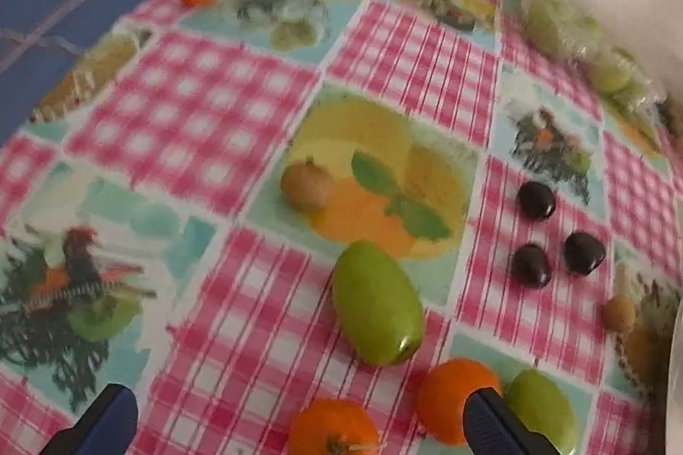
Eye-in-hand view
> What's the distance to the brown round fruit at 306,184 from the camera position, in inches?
Somewhere near 7.2in.
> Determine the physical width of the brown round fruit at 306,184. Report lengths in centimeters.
Approximately 2.6cm.
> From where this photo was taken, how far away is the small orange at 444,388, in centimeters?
Estimated at 15.1cm.
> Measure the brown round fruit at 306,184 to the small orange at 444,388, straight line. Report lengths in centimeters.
It comes to 11.2cm.
